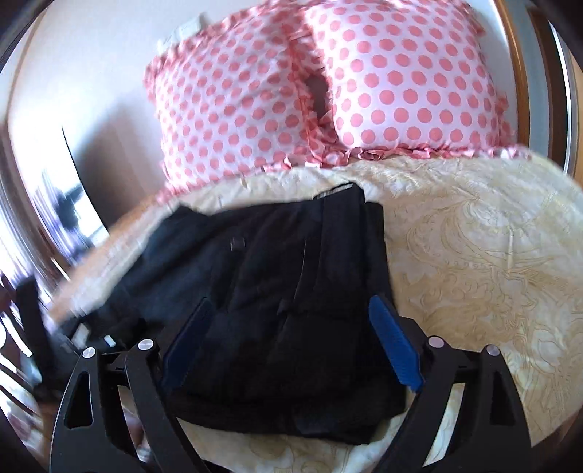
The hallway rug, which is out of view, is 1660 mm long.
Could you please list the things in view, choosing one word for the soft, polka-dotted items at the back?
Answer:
Pillows
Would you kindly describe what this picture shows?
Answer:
A black piece of clothing or cloth lies on a bed with a cream patterned cover, with two pink polka-dot pillows behind it and the dark and blue gripper fingers in the foreground.
Estimate the camera's range to the bed at pixel column 473, row 262. Roughly is fine.
Answer:
Approximately 16 cm.
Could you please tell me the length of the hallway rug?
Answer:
1660 mm
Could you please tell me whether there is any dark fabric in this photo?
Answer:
Yes, there is.
